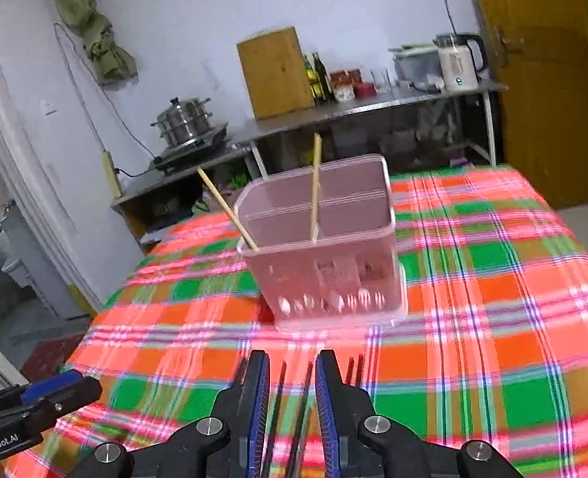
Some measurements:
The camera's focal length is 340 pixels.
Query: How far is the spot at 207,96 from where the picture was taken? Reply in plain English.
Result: The depth is 1.67 metres.
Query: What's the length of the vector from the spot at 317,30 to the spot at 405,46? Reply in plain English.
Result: Looks like 0.45 metres.
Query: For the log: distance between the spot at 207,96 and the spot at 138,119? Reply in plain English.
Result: About 0.45 metres apart.
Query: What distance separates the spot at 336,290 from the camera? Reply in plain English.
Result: Estimated at 0.31 metres.
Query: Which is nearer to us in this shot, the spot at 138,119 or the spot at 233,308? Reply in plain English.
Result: That's the spot at 233,308.
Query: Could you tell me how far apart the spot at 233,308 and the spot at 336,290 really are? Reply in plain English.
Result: I get 0.16 metres.
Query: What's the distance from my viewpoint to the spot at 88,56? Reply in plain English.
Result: Roughly 1.38 metres from the viewpoint.
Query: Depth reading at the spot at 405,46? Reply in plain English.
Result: Estimated at 1.31 metres.
